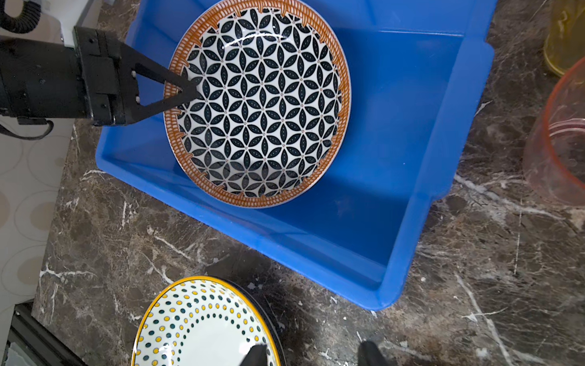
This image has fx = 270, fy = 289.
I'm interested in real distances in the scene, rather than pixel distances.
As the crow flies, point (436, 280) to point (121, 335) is 46cm.
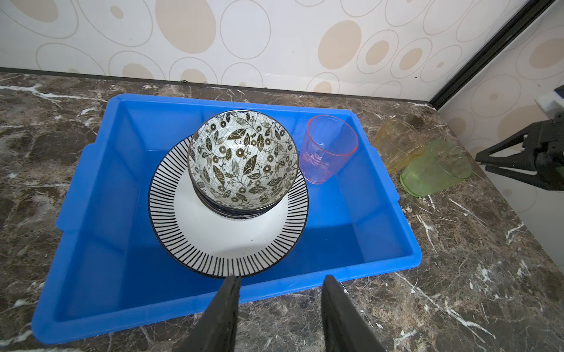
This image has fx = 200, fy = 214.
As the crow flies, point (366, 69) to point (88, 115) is 63cm.
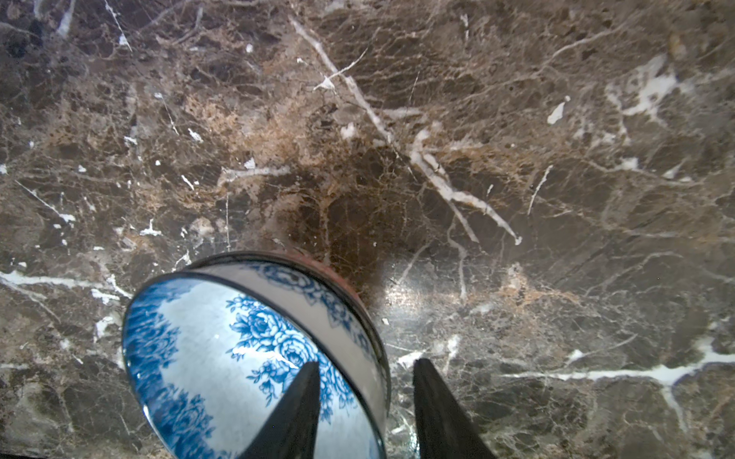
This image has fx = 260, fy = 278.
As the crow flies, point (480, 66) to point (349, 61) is 7cm.
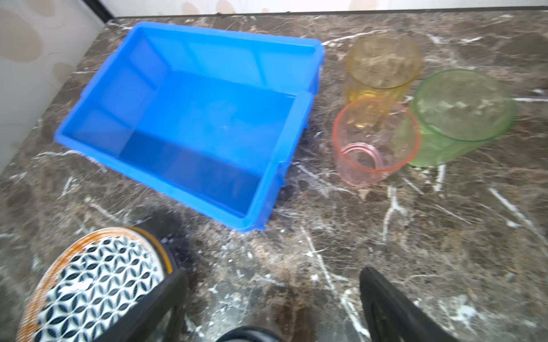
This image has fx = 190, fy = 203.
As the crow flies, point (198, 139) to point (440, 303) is 40cm.
